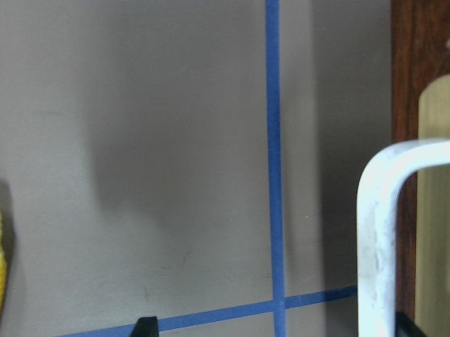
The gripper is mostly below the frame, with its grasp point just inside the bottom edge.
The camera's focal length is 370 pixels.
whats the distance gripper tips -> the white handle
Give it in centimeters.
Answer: The gap between the jaw tips and the white handle is about 8.2 cm.
